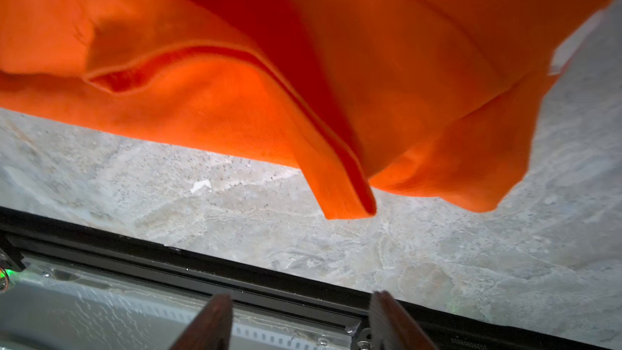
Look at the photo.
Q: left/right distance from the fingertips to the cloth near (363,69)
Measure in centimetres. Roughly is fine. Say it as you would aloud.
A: three centimetres right
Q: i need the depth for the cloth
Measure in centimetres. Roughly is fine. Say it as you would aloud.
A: eleven centimetres
